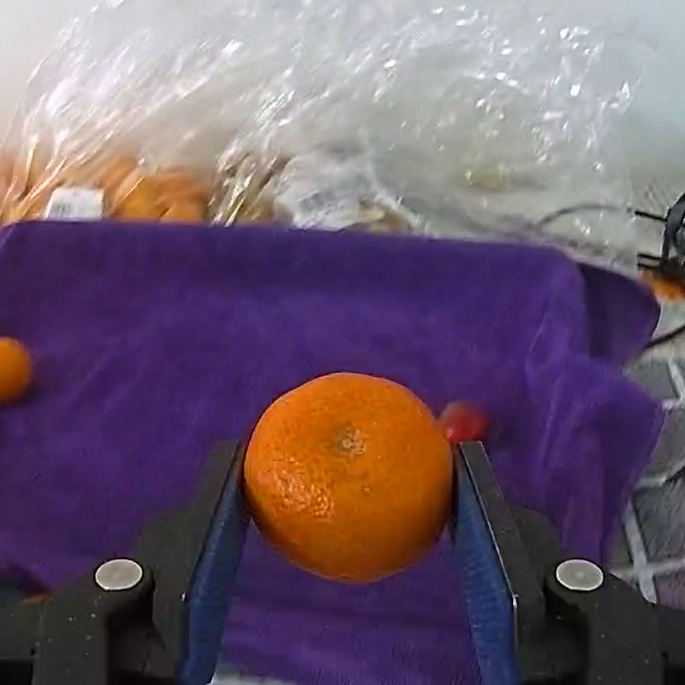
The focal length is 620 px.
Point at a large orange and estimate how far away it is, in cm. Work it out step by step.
Location: (350, 461)
Endpoints: (244, 478), (451, 478)
Span in pixels = 451 - 244 = 207 px
Real span: about 3.6 cm
Distance from the camera = focal length * real span / span in pixels = 620 * 3.6 / 207 = 10.8 cm
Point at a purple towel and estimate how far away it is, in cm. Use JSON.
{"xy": [166, 334], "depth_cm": 31.5}
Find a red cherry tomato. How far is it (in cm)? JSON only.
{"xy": [462, 421], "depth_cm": 23.3}
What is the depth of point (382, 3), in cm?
37.2
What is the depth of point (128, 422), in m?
0.268
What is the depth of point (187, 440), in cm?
25.8
